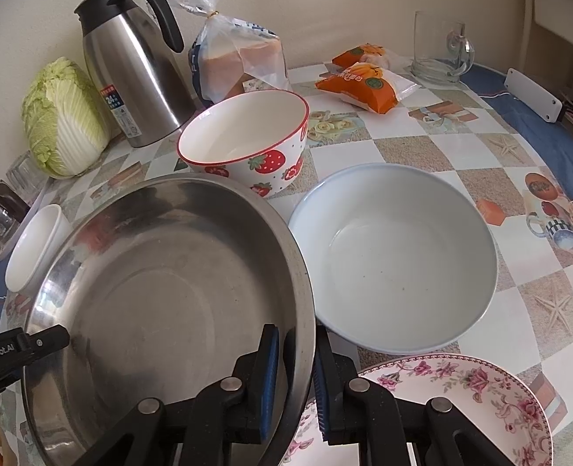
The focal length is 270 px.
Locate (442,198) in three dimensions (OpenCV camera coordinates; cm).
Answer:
(9.6, -2.3, 14.6)

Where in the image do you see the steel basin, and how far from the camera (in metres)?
[163, 303], 0.162 metres

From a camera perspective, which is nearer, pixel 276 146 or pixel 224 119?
pixel 276 146

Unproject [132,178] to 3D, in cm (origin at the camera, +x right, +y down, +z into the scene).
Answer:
(-19.9, -7.5, 30.6)

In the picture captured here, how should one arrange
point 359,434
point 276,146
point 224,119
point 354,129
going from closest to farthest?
point 359,434, point 276,146, point 224,119, point 354,129

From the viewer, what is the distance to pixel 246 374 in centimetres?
8.1

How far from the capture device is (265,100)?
24.0 centimetres

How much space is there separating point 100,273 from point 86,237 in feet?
0.111

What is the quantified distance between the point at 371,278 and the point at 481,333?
8.7cm

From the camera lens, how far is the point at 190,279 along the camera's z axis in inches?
6.61

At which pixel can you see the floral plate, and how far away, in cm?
(495, 406), 9.4 cm

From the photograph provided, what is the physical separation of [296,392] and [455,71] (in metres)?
0.453

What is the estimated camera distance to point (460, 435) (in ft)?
0.148

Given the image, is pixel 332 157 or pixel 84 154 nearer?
pixel 332 157

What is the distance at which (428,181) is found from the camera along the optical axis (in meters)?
0.151

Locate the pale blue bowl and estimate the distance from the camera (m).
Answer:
(396, 254), 0.160 m

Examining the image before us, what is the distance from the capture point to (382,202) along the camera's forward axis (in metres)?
0.169

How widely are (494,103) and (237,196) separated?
40.9 cm

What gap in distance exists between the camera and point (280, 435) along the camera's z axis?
0.253ft

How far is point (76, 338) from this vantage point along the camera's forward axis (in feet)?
0.513
